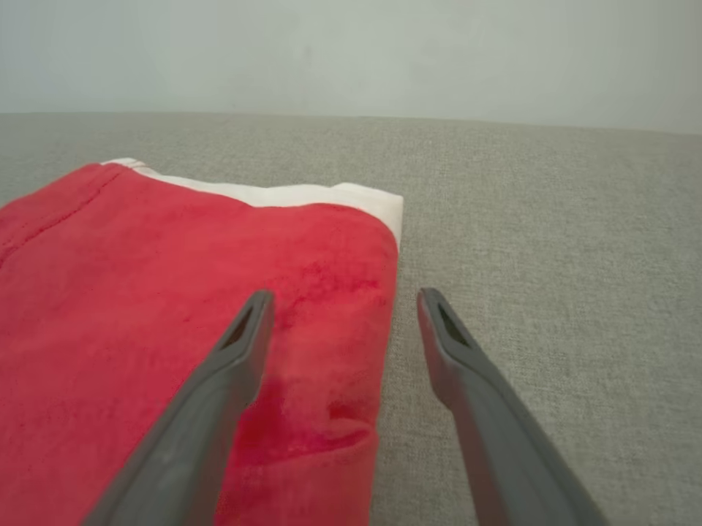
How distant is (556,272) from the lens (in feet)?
0.573

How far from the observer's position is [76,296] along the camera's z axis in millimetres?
128

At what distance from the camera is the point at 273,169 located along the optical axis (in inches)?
9.68

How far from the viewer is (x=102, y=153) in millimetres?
279

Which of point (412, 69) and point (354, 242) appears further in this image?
point (412, 69)

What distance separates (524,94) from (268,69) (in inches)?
12.63

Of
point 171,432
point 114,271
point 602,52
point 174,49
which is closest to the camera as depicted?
point 171,432

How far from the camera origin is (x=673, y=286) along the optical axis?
16.8cm

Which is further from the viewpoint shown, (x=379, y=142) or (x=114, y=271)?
(x=379, y=142)

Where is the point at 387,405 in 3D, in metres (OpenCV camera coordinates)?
(0.014, 0.054, 0.135)

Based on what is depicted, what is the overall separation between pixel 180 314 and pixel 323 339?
51mm

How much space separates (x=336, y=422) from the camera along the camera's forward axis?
10.1cm

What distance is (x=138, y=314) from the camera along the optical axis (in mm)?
123

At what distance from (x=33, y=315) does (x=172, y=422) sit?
0.321 ft

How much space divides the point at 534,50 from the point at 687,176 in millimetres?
238

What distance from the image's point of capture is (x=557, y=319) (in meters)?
0.157

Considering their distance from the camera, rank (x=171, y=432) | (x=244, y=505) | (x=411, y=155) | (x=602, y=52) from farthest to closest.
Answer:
(x=602, y=52) → (x=411, y=155) → (x=244, y=505) → (x=171, y=432)

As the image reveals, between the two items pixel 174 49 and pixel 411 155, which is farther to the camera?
pixel 174 49

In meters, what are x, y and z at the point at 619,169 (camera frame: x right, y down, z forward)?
(0.183, -0.064, 0.237)

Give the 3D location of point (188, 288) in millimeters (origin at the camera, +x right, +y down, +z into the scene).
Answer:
(-58, 9, 128)

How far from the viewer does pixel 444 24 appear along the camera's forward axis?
1.266 feet

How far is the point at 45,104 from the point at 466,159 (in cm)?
67.1

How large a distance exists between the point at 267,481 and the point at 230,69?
0.505 meters
